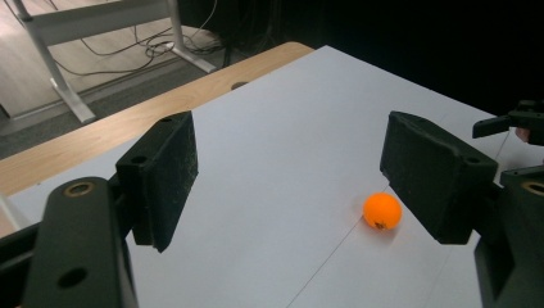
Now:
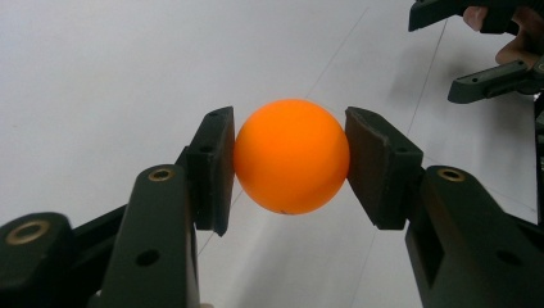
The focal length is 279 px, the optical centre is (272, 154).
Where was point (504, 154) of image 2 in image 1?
out of view
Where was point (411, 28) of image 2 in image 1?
[474, 137]
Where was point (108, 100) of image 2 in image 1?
[287, 154]
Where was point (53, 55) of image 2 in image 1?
[257, 126]
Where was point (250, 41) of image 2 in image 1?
[365, 130]
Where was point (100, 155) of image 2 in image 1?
[287, 182]
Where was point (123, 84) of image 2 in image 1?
[294, 146]
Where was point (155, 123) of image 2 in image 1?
[313, 170]
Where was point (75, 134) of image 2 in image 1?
[273, 169]
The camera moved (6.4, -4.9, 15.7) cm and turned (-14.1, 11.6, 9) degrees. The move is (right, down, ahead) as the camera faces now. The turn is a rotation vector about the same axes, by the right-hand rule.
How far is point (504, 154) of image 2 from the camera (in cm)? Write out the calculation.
Same point in image 1: out of view, so can't triangulate
Depth by eye ≈ 24.2 cm
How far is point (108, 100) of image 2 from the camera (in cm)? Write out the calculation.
Same point in image 1: (287, 154)
Lens distortion: small
Corrected for the turn = (287, 154) rotated by (14.1, -11.6, -9) degrees = (224, 86)
Disparity in x = 224 − 108 = 116 px
Pixels from centre = 224 − 272 = -48 px
Depth = (focal length × move right − pixels from centre × move ahead) ÷ disparity = (279 × 6.4 − (-48) × 15.7) ÷ 116 = (1785.6 − (-753.6)) ÷ 116 = 2539.2 ÷ 116 = 21.9 cm
